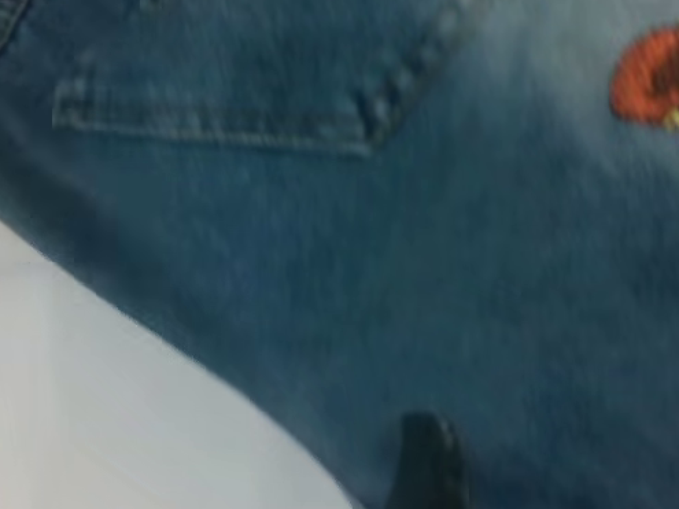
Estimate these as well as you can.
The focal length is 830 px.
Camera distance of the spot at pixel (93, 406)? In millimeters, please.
Maybe 286 mm.
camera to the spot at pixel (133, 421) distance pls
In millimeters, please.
Close to 279 mm.
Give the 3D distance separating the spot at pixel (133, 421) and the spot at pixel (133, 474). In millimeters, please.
I'd say 17 mm.
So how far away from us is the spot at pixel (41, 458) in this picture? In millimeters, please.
Around 289 mm.
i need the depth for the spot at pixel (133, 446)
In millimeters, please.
Close to 278 mm.
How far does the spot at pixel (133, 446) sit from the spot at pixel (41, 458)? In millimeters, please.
Somewhere around 37 mm.
